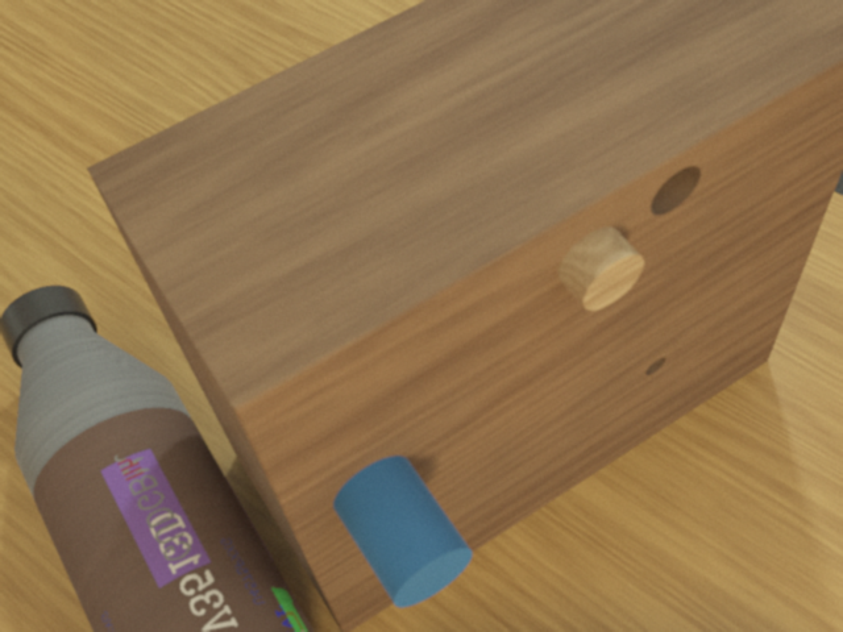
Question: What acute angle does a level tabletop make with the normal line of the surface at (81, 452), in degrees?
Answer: 79

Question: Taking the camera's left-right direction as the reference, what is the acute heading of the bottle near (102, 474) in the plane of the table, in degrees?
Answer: 58

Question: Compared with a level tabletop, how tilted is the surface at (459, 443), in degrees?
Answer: 90

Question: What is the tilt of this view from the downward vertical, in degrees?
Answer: 33

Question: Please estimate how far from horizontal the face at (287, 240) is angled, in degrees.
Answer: 0

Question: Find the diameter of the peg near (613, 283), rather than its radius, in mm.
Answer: 17

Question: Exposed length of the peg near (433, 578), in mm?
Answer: 29

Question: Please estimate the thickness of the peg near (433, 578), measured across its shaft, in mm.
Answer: 22

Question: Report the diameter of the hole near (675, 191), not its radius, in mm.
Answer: 14

